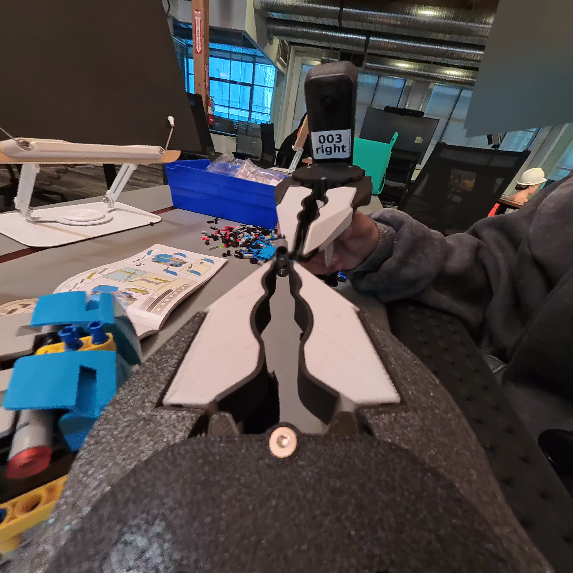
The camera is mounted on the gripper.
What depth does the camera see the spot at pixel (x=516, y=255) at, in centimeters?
That's 31.0 cm.
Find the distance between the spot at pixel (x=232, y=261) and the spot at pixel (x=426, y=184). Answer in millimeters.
Around 1393 mm, point to point.
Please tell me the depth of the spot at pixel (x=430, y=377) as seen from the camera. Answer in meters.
Around 0.070 m.
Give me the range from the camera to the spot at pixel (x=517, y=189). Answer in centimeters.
298.6 cm from the camera.
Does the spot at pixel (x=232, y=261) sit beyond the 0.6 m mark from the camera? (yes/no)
no
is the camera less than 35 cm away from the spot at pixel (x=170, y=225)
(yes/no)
no
